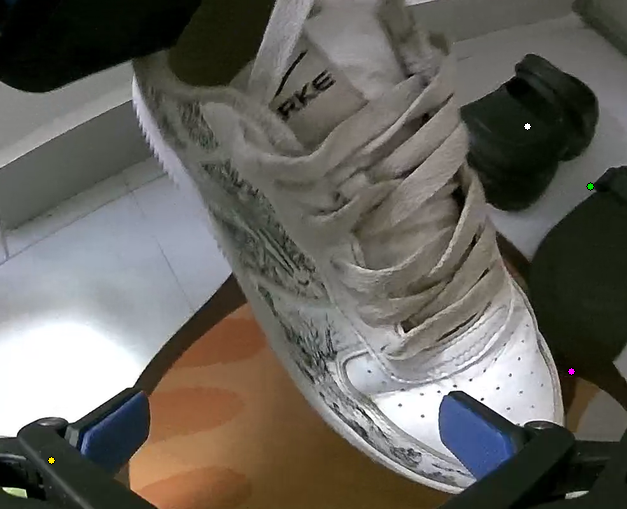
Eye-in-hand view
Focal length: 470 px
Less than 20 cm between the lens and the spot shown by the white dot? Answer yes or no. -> No.
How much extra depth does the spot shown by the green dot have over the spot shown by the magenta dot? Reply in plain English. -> 11.0 cm behind.
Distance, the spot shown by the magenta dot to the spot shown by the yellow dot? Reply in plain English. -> Estimated: 37.6 cm.
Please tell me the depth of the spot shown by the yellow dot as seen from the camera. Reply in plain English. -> It's roughly 6.8 cm from the lens.
